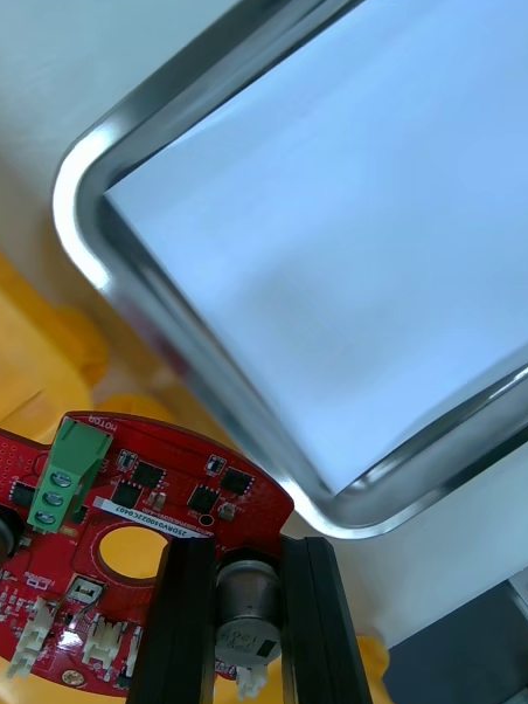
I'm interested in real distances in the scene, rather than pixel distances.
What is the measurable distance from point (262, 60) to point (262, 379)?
15.7 cm

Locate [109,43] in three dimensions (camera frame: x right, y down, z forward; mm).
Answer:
(-70, -139, 198)

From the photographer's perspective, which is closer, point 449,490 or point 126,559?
point 449,490

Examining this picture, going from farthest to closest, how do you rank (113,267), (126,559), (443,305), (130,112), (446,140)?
(126,559) > (443,305) > (446,140) > (113,267) > (130,112)

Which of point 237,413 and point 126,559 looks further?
point 126,559

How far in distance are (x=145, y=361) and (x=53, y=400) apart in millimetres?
52

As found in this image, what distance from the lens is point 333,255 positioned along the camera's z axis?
0.240m

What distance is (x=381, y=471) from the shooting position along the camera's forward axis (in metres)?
0.284

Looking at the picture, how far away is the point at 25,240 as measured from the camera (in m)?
0.222

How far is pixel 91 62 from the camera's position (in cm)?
19.9

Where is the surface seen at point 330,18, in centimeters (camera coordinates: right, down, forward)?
(3.0, -15.2, 20.2)

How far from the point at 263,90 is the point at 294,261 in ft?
0.270

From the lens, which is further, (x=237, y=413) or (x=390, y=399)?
(x=390, y=399)

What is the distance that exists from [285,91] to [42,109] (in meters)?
0.113

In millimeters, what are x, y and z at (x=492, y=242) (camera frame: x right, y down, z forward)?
(123, -59, 248)

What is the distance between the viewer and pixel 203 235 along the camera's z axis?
9.02 inches

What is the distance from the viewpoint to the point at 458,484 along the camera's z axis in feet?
0.850

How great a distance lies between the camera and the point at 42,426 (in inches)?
9.73

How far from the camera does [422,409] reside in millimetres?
277

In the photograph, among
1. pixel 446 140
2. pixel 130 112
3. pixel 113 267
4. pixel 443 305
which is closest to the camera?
pixel 130 112

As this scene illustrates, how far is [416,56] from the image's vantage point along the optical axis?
0.213 m

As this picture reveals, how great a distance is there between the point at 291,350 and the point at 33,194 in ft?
0.500

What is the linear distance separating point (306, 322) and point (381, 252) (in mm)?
54
